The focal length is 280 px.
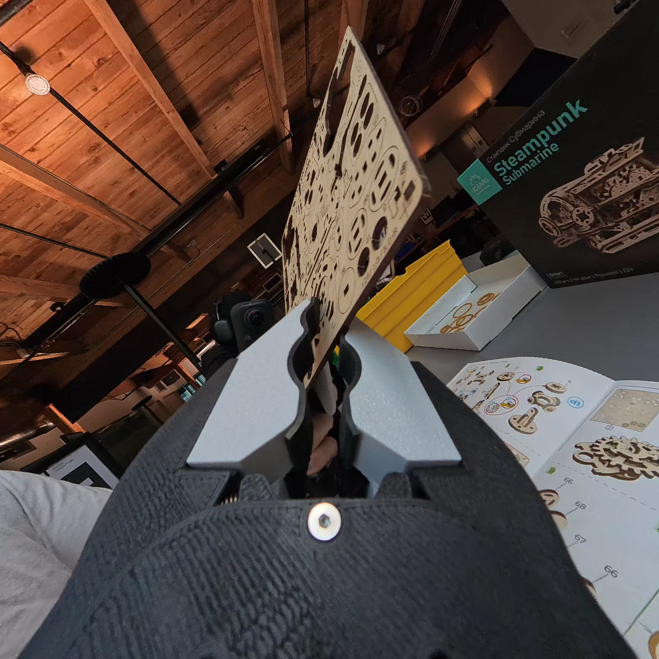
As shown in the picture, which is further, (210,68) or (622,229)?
(210,68)

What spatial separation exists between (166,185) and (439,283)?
4196 mm

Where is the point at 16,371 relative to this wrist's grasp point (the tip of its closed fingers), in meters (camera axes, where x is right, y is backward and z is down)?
(-4.743, -4.040, 0.646)

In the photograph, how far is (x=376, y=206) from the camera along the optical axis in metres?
0.095

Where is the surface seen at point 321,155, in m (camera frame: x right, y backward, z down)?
(-0.005, -0.165, -0.104)

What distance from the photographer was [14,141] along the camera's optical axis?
7.023 ft

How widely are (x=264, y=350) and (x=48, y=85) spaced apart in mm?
2992

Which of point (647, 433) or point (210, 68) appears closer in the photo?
point (647, 433)

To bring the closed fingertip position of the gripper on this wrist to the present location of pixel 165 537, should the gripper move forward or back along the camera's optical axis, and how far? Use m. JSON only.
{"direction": "back", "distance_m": 0.105}

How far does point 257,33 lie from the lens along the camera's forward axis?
2810mm

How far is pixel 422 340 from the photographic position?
457 mm

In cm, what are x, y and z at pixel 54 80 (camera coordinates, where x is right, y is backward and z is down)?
(-201.1, -202.1, -182.3)

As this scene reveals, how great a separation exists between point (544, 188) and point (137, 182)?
163.06 inches

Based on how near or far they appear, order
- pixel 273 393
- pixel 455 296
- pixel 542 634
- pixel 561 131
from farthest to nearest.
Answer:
pixel 455 296, pixel 561 131, pixel 273 393, pixel 542 634

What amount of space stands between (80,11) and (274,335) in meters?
3.183

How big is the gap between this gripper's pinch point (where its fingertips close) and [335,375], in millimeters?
92

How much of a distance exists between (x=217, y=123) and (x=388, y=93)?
320.5cm

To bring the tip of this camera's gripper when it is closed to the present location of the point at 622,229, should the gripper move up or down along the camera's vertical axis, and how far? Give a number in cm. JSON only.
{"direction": "up", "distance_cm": 6.8}

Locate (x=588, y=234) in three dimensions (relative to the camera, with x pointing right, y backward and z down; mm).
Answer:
(232, -248, -85)

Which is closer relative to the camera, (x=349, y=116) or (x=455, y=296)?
(x=349, y=116)

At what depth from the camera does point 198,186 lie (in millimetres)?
3958

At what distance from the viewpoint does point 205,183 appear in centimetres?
401.0

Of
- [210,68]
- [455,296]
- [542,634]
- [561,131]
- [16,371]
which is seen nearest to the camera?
[542,634]

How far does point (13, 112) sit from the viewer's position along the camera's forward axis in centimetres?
200.2

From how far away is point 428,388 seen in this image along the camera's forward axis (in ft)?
0.275

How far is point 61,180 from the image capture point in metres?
2.585

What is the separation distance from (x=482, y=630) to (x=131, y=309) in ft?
19.977
